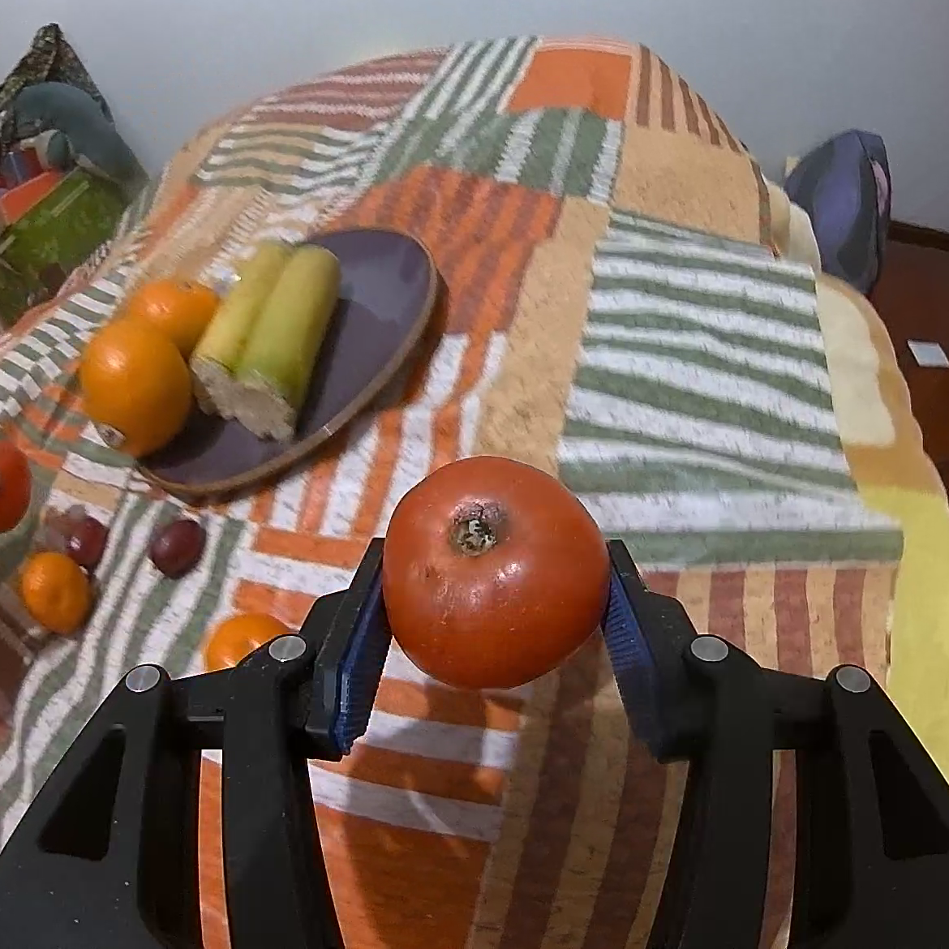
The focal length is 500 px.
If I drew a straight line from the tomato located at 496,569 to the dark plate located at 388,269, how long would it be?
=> It's about 0.215 m.
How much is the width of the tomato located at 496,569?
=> The tomato located at 496,569: about 0.045 m.
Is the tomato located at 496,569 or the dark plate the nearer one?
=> The nearer one is the tomato.
